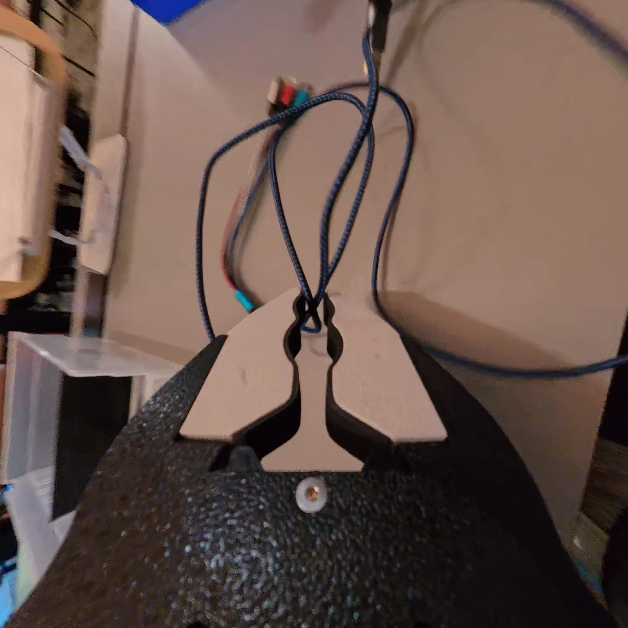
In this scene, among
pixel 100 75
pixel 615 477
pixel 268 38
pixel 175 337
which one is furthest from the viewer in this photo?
pixel 100 75

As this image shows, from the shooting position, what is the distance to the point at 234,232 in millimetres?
257

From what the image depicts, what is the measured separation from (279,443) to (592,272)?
148mm

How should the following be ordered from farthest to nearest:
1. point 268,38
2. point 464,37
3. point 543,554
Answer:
point 268,38
point 464,37
point 543,554

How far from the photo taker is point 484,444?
0.061 m

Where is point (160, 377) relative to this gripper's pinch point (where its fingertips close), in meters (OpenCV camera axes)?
(-0.142, 0.069, 0.101)

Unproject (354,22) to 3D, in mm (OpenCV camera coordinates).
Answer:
(29, -210, 190)

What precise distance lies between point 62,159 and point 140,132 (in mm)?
1741

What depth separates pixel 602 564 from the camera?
116 millimetres

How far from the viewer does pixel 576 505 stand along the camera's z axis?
116mm

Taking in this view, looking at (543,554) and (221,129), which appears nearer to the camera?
(543,554)

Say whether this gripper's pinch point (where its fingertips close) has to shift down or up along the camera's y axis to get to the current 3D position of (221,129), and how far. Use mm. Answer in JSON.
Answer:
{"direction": "up", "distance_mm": 183}

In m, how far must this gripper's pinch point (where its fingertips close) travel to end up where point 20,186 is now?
0.418

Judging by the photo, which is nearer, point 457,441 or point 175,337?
point 457,441

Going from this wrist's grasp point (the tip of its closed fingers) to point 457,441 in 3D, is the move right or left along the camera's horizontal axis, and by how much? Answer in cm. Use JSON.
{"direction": "right", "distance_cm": 3.4}

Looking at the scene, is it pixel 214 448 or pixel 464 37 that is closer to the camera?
pixel 214 448

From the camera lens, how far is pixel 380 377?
0.256 feet

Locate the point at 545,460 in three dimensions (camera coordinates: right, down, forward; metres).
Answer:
(0.107, 0.068, 0.122)

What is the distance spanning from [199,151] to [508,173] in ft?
1.002

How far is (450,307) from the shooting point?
14.7 cm

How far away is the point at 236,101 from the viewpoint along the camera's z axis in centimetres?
26.4

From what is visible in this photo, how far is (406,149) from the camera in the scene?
0.162 meters

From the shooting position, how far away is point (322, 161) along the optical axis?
201 millimetres

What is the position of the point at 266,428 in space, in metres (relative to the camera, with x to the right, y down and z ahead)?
(-0.012, 0.029, 0.067)

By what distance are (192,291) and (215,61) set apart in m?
0.252

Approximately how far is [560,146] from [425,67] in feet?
0.306

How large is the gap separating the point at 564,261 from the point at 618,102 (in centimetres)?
6.9
